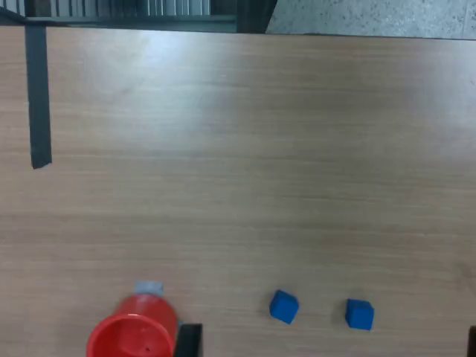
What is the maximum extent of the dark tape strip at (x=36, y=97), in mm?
Around 156 millimeters long.

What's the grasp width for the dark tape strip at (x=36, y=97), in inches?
Approximately 0.9 inches.

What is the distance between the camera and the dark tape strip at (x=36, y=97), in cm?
The camera is 51.3 centimeters from the dark tape strip at (x=36, y=97).

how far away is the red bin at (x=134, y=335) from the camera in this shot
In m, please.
0.552 meters.

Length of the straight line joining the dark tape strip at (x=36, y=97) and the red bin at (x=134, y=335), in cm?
Around 30.0 centimeters, point to point.

